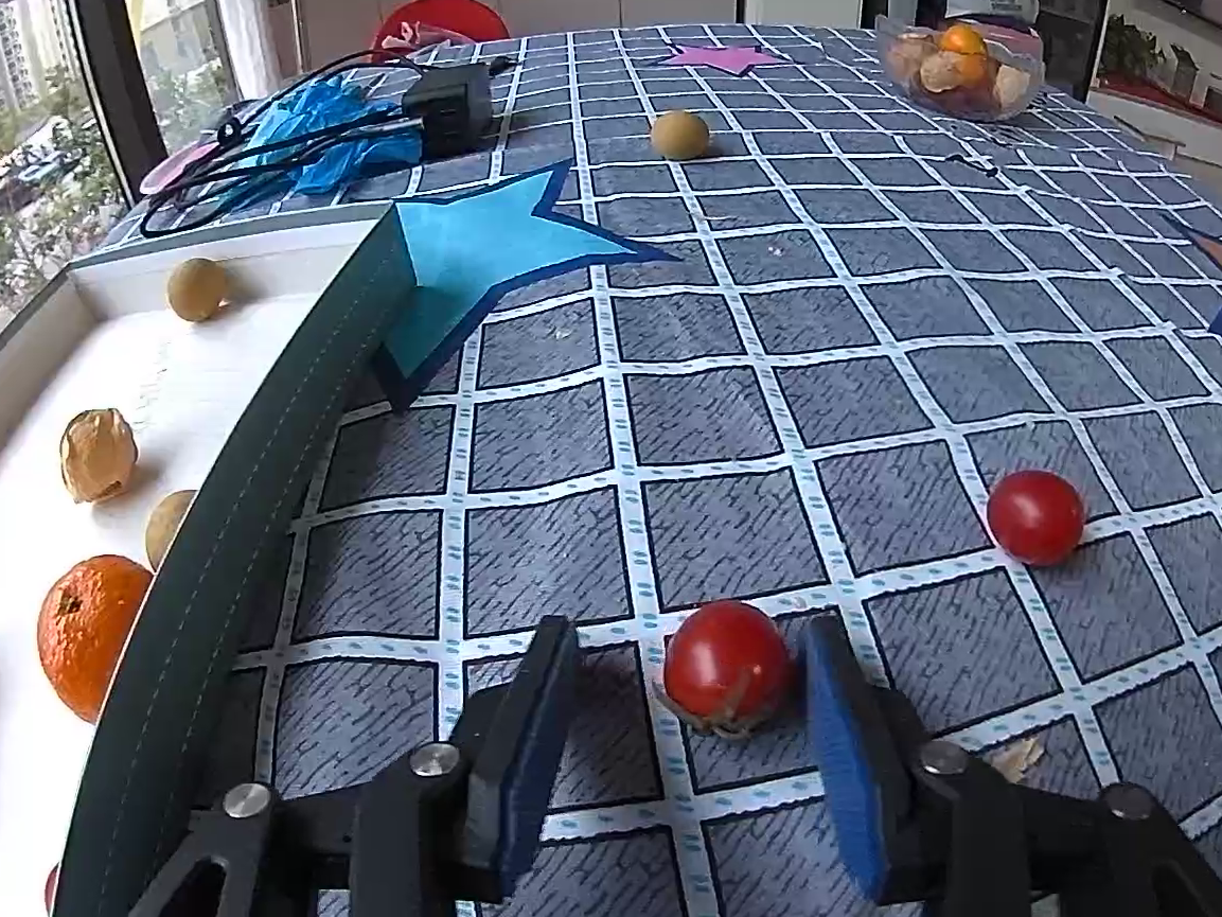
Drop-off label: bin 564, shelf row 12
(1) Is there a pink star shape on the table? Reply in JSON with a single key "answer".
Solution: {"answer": "yes"}
(2) Would the red cherry tomato seen at <727, 669> go between two walls 53 millimeters apart?
Solution: Yes
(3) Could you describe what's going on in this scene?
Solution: A gripper with blue-lined fingers is positioned around a small red tomato on a table covered with a grey and white checked cloth. To the left is an open box with a white inside holding an orange and some small brownish round items, and star-shaped cutouts lie on the cloth. Further back are a tangle of black cables, some blue crinkled material and a clear container of fruit, with a window on the left.
(4) Which is the closer of the two, the red cherry tomato seen at <727, 669> or the yellow-brown fruit seen at <679, 134>? Reply in plain English.
Solution: I'd say the red cherry tomato.
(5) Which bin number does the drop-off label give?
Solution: Bin 564
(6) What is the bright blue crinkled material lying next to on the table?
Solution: A black box-shaped device with cables
